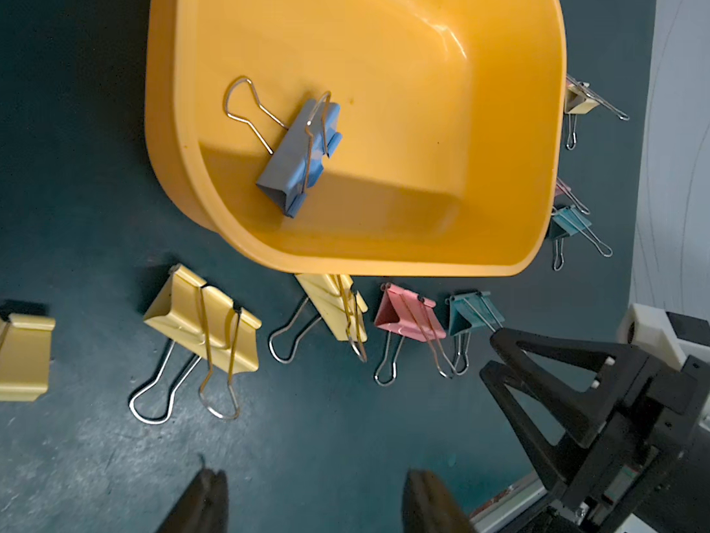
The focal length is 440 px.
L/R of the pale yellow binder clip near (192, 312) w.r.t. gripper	left
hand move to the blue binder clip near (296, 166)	left: 1.0 cm, up: 2.9 cm, forward: 13.5 cm
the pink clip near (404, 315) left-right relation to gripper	right
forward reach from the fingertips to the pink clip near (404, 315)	16.1 cm
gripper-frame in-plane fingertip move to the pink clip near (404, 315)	right: 5.4 cm, down: 6.8 cm
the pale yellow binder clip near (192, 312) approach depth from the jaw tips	8.7 cm
